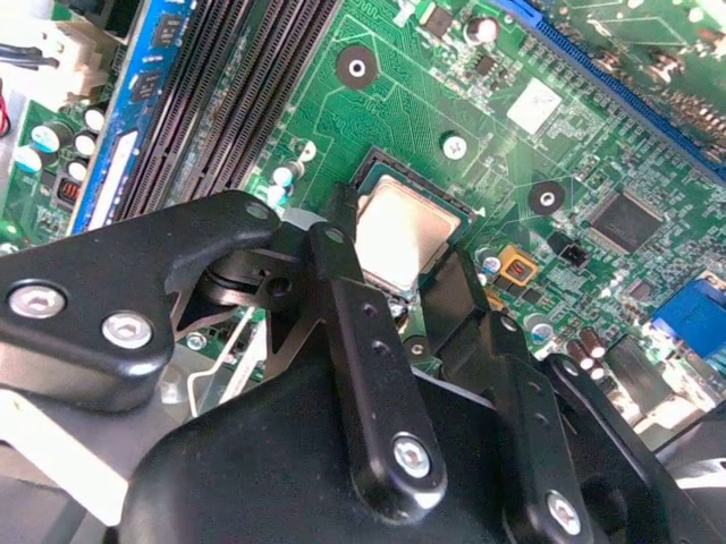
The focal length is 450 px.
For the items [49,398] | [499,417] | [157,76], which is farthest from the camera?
[157,76]

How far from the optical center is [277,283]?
112mm

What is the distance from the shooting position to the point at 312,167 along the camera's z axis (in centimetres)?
14.6

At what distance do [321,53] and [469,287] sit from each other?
0.081 meters

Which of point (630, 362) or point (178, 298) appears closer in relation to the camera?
point (178, 298)

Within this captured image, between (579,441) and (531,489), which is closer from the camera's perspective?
(531,489)

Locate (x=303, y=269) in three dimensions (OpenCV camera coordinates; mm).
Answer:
(-14, 0, 109)

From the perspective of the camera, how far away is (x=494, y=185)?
148mm

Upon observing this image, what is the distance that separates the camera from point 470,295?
0.438ft

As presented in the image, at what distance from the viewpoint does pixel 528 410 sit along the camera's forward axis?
0.292 feet

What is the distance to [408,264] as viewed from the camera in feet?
0.511

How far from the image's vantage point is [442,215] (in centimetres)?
14.8

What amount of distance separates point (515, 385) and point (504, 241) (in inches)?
2.90

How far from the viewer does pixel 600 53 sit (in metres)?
0.109

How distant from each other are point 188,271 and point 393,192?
76 mm

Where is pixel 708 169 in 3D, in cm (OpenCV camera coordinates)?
(10.5, -3.0, 13.4)

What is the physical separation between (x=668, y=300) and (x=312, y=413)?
158mm

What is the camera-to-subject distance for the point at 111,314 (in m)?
0.066

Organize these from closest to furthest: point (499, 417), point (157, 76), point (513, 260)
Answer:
point (499, 417) → point (157, 76) → point (513, 260)

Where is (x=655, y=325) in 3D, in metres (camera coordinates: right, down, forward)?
(0.114, 0.022, 0.172)

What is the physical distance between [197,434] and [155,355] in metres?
0.013
